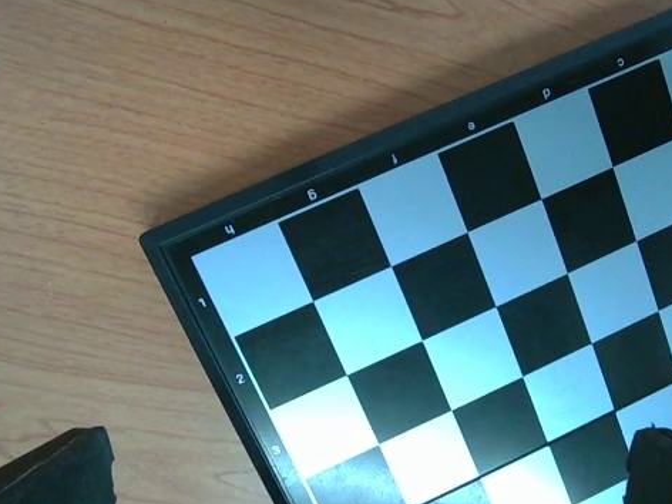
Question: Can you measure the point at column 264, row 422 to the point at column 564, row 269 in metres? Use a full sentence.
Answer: The vector from the point at column 264, row 422 to the point at column 564, row 269 has a length of 0.130 m.

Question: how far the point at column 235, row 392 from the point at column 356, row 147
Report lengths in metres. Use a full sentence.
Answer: The distance from the point at column 235, row 392 to the point at column 356, row 147 is 0.100 m.

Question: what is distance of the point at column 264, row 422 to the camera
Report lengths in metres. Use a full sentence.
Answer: Seen from the camera, the point at column 264, row 422 lies at a depth of 0.210 m.

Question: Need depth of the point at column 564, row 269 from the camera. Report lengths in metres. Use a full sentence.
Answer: The camera depth at the point at column 564, row 269 is 0.213 m.

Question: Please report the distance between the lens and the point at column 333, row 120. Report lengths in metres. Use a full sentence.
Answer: The point at column 333, row 120 lies at roughly 0.214 m from the camera.

